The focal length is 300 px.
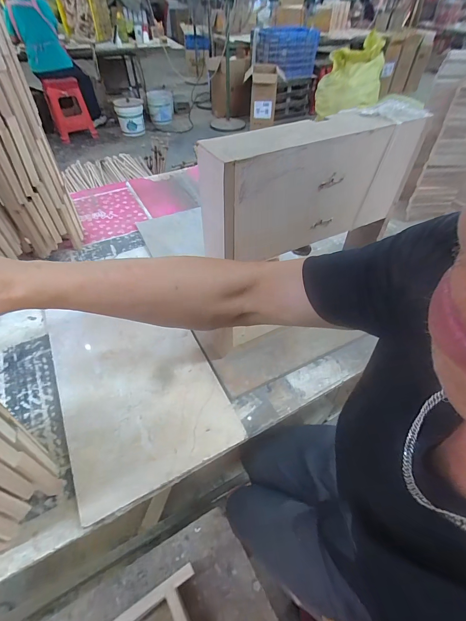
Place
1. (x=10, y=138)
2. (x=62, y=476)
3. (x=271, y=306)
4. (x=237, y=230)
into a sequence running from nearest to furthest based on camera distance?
(x=271, y=306) < (x=237, y=230) < (x=62, y=476) < (x=10, y=138)

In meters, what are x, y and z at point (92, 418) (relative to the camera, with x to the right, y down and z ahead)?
(-0.273, 0.210, 0.587)

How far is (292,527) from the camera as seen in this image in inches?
22.79

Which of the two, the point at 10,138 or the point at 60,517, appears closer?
the point at 60,517

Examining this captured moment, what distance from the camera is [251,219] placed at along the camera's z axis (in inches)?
18.02

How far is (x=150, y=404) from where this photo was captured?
0.606m

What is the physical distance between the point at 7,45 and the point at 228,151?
1.813 ft

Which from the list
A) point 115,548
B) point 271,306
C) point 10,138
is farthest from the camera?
point 115,548

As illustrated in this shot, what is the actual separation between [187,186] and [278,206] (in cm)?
86.9

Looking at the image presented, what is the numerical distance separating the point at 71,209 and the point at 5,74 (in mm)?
334

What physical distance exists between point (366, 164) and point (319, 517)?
0.637 meters

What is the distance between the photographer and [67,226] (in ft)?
2.902

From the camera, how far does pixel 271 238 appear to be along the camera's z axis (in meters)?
0.501

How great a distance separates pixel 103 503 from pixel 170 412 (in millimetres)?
176

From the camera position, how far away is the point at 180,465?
1.739ft

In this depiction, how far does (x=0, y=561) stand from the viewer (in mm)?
455

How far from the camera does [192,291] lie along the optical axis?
0.340 meters

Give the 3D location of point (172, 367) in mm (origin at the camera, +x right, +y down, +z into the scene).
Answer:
(-135, 126, 672)

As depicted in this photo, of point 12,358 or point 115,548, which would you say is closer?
point 12,358

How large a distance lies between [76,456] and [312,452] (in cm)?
47.2

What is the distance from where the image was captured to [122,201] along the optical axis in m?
1.147

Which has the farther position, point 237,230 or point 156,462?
point 156,462

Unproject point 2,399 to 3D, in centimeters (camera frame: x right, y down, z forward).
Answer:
(-47.4, 18.3, 61.9)
